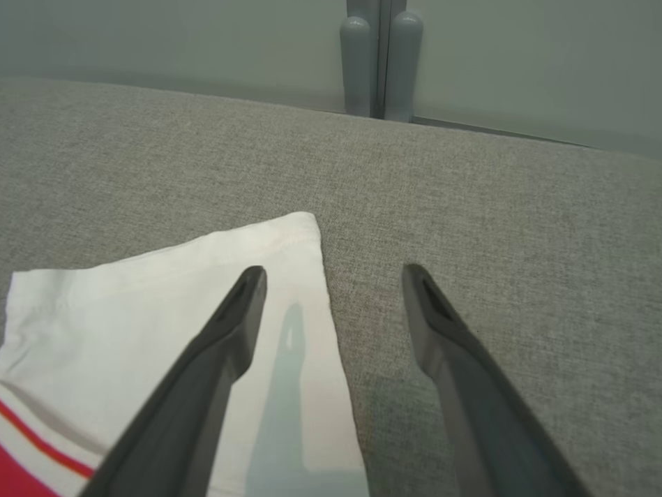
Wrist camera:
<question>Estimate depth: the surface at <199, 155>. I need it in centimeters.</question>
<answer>About 18.2 centimeters from the camera.</answer>
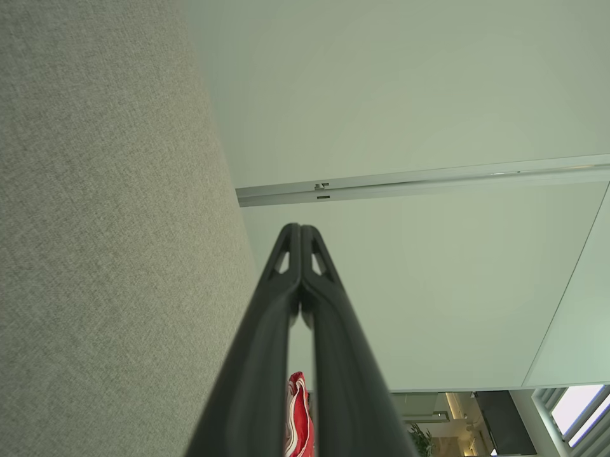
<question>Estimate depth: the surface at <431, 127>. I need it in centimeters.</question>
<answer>About 70.9 centimeters from the camera.</answer>
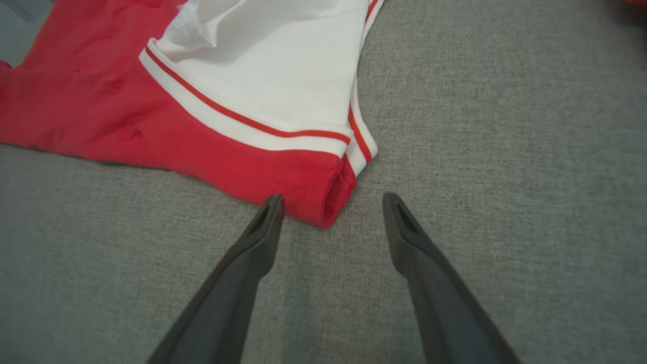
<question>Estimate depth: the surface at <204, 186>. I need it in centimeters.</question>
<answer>About 14.0 centimeters from the camera.</answer>
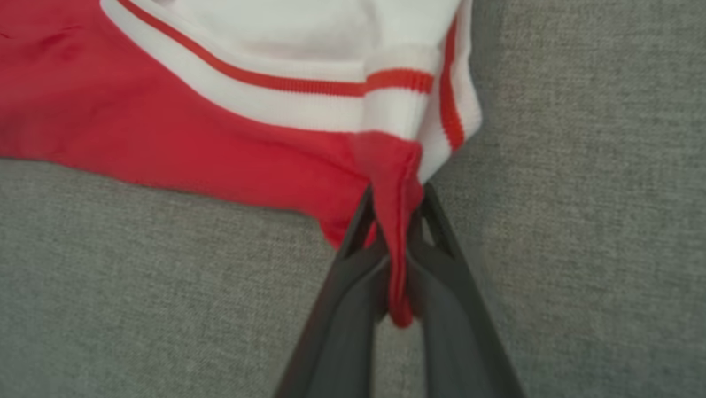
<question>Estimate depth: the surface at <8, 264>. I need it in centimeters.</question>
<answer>About 19.1 centimeters from the camera.</answer>
